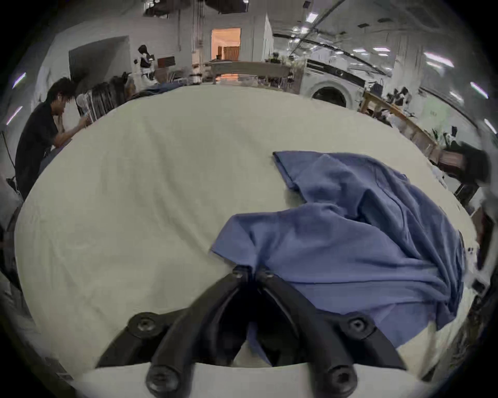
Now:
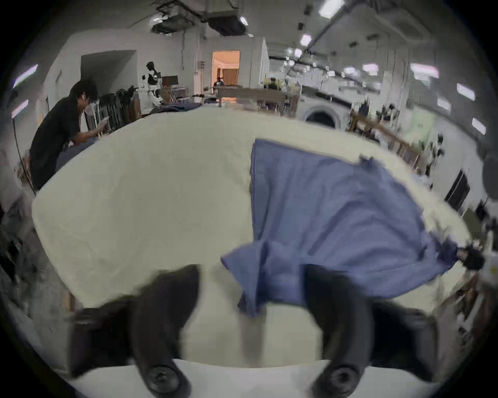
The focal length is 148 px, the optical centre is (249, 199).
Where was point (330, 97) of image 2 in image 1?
[340, 72]
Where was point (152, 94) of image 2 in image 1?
[146, 77]
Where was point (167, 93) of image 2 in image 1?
[163, 74]
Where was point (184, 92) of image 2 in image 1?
[182, 72]
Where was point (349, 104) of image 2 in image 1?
[362, 81]
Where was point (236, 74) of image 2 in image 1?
[237, 52]
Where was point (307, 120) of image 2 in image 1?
[314, 97]
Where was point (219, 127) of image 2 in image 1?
[184, 109]
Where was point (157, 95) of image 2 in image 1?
[151, 77]
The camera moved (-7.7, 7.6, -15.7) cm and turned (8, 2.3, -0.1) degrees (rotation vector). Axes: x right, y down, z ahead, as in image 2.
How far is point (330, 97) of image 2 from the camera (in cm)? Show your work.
Match in image 1: (340, 72)
Lens distortion: too large to triangulate
Estimated depth ≈ 110.9 cm
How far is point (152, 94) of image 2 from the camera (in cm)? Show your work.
Match in image 1: (146, 77)
Lens distortion: too large to triangulate
Estimated depth ≈ 235.7 cm
